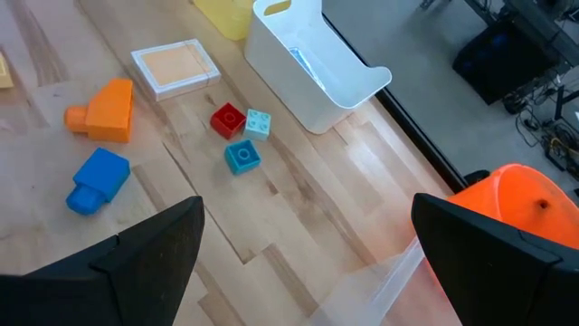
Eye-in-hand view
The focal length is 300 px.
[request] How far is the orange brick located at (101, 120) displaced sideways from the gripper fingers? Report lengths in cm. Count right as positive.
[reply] -20.0
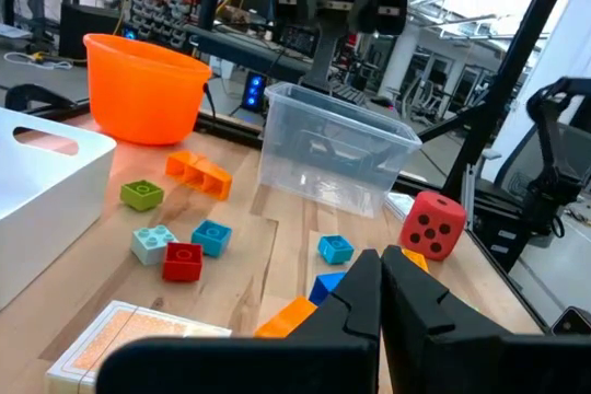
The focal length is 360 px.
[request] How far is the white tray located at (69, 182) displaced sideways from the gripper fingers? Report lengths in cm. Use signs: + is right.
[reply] -22.8
